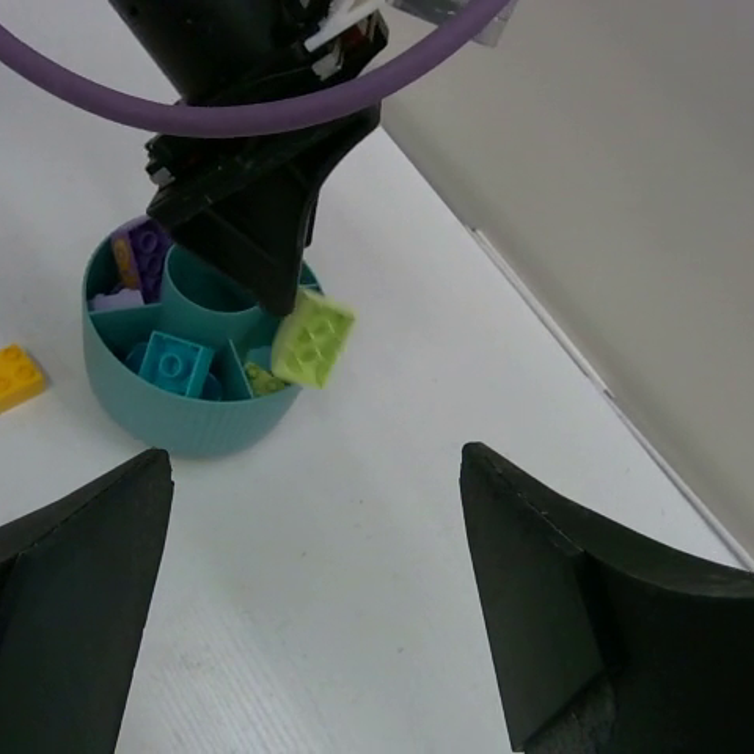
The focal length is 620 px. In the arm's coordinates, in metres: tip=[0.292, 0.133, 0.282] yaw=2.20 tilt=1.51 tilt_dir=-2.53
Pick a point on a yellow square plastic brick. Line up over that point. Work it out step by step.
Yellow square plastic brick: pixel (8, 377)
Where the gripper would land: (163, 672)
Error right in the image ≈ -0.124 m
Error up in the image ≈ 0.157 m
Image right, in the arm's axes = (cos(yaw), sin(yaw)) = (cos(2.20), sin(2.20)) = (-0.589, 0.808)
Image up, in the arm's axes = (-sin(yaw), cos(yaw)) = (-0.808, -0.589)
Move = error right × image right + error up × image up = -0.124 × (-0.589, 0.808) + 0.157 × (-0.808, -0.589) = (-0.054, -0.193) m
New position = tip + move = (0.292, 0.133) + (-0.054, -0.193) = (0.238, -0.060) m
Length of the move = √((-0.054)² + (-0.193)²) = 0.200 m
Lined up already (within 0.02 m)? 0.200 ≥ 0.02, so no
